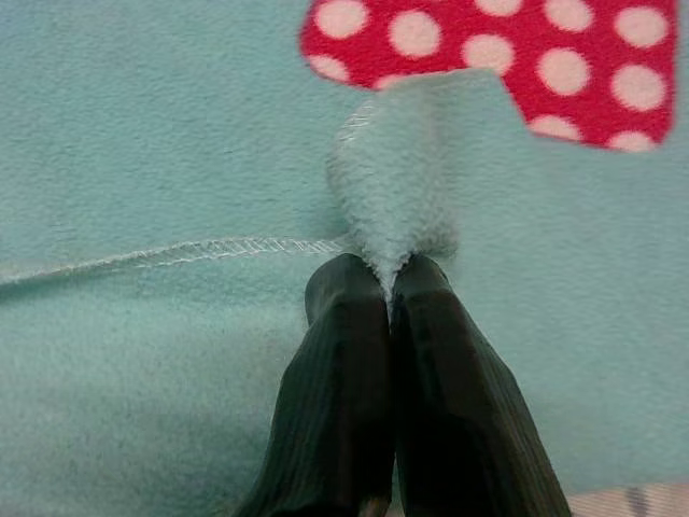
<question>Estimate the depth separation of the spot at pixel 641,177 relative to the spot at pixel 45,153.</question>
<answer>0.021 m</answer>
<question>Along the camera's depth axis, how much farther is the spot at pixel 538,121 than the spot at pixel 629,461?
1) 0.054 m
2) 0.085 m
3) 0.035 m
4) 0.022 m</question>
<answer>4) 0.022 m</answer>
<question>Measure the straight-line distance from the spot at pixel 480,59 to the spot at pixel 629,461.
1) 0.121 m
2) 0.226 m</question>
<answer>1) 0.121 m</answer>
